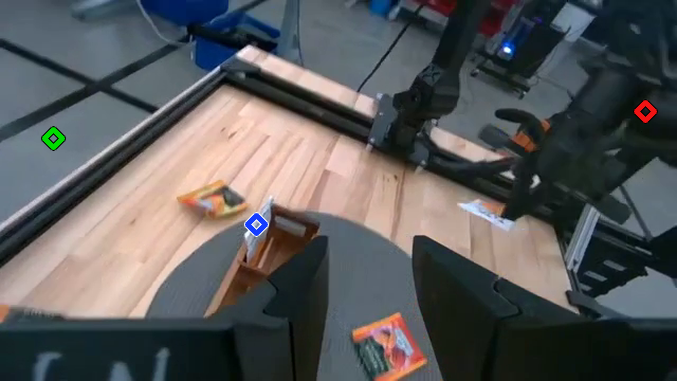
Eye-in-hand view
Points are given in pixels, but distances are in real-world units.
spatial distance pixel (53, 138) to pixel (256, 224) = 160.3 centimetres
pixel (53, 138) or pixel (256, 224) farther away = pixel (53, 138)
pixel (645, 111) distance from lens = 33.0 centimetres
